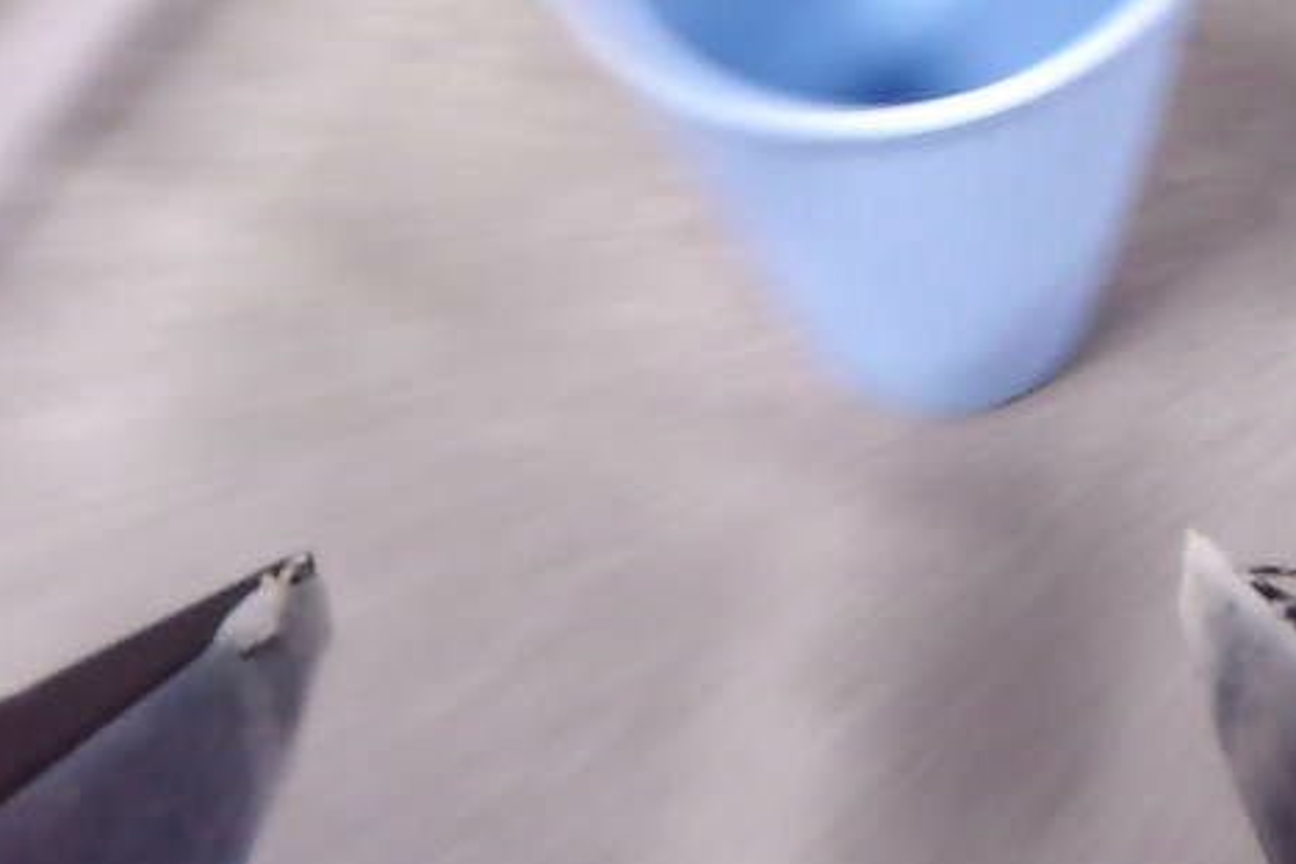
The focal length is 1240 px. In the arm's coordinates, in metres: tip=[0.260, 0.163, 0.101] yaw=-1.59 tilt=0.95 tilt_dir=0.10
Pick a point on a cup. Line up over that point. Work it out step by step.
Cup: pixel (951, 228)
Spot straight below the gripper: (842, 791)
Error right in the picture ~ 0.023 m
Error up in the picture ~ 0.052 m
Picture right, in the arm's axes = (cos(yaw), sin(yaw)) = (cos(-1.59), sin(-1.59)) = (-0.019, -1.000)
Picture up, in the arm's axes = (-sin(yaw), cos(yaw)) = (1.000, -0.019)
Move = error right * picture right + error up * picture up = 0.023 * (-0.019, -1.000) + 0.052 * (1.000, -0.019) = (0.052, -0.024) m
Target = tip + move = (0.260, 0.163) + (0.052, -0.024) = (0.312, 0.139) m
Distance to move = sqrt(0.052**2 + (-0.024)**2) = 0.057 m
Lined up before the move (within 0.02 m)? 0.057 >= 0.02, so no
